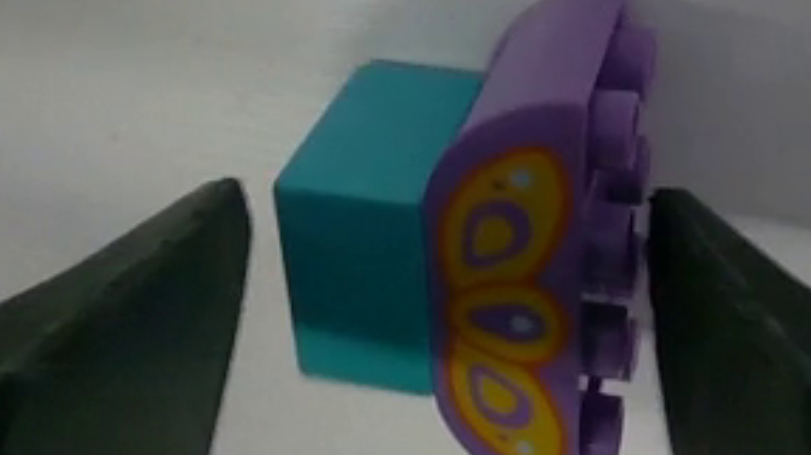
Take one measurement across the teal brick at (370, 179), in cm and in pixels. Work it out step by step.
Actual span ≈ 4.3 cm
Edge pixels: (338, 377), (390, 62)
Apparent span = sqrt((390 - 338)^2 + (377 - 62)^2) = 319 px
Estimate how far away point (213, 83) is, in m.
0.169
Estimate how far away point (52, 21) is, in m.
0.172
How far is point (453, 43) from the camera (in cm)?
15.2
